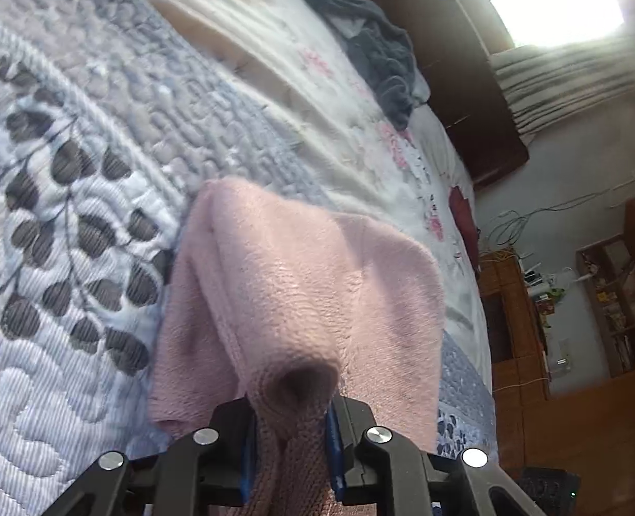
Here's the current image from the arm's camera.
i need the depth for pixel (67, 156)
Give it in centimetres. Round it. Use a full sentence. Judging by eye, pixel (67, 156) is 12 cm from the camera.
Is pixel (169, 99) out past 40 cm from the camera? No.
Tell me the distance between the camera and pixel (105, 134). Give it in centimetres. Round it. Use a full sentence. Pixel (105, 134) sits 15 cm from the camera.
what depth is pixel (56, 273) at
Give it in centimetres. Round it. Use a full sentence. Pixel (56, 273) sits 11 cm from the camera.
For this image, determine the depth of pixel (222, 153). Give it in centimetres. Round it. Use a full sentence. The distance from the camera to pixel (222, 153) is 24 cm.
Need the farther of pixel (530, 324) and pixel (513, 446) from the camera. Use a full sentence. Measured from the camera, the farther of pixel (530, 324) and pixel (513, 446) is pixel (530, 324).
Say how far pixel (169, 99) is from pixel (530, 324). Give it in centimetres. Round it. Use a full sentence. The distance of pixel (169, 99) from pixel (530, 324) is about 221 cm.
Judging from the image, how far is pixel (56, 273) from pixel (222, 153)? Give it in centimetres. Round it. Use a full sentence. The distance of pixel (56, 273) from pixel (222, 153) is about 16 cm.
